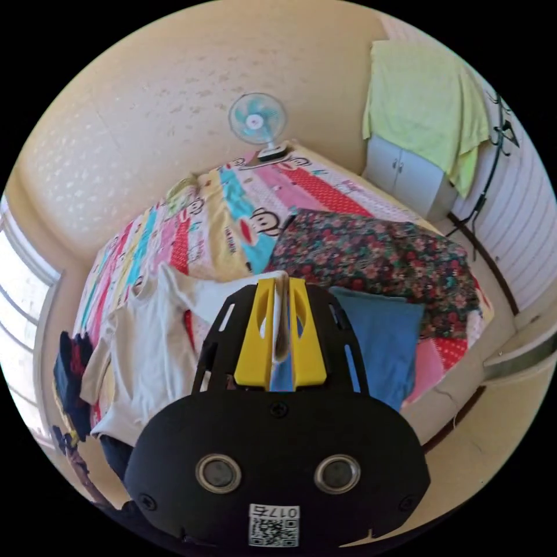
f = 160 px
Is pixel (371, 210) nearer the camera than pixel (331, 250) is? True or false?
false

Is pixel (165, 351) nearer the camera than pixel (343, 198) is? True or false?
true

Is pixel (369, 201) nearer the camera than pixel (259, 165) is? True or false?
true

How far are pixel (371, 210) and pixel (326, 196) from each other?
~6.8 inches

